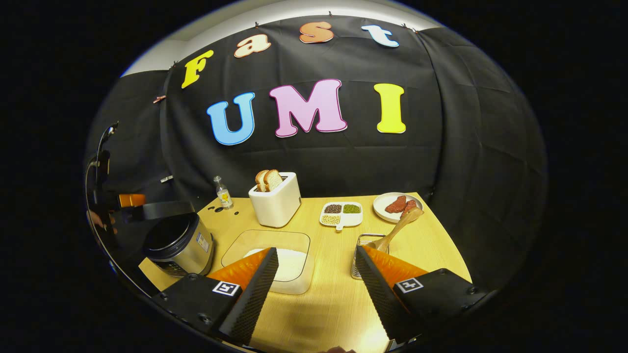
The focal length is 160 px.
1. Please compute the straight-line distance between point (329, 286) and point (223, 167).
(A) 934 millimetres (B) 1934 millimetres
A
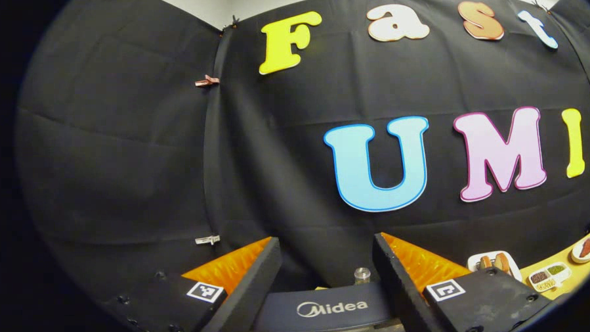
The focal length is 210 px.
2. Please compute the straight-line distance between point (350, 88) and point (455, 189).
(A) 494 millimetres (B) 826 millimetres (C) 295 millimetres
A
